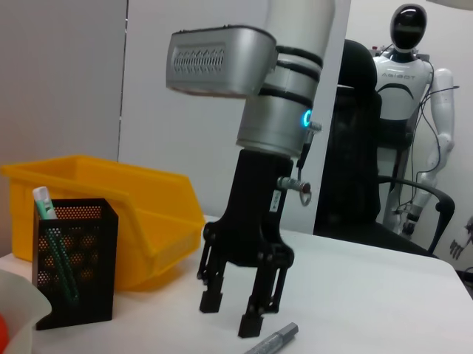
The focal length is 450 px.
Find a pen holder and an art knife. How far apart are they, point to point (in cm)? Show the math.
Pen holder: pixel (74, 262), depth ~ 42.7 cm
Art knife: pixel (272, 341), depth ~ 43.0 cm
Gap in the image plane ~ 20.1 cm
Depth gap = 43.0 - 42.7 = 0.3 cm
Straight-line distance = sqrt(gap in the image plane**2 + depth gap**2) = sqrt(20.1**2 + 0.3**2) = 20.1 cm
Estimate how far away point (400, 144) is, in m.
2.349
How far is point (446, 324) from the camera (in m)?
0.537
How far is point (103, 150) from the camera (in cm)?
84.2
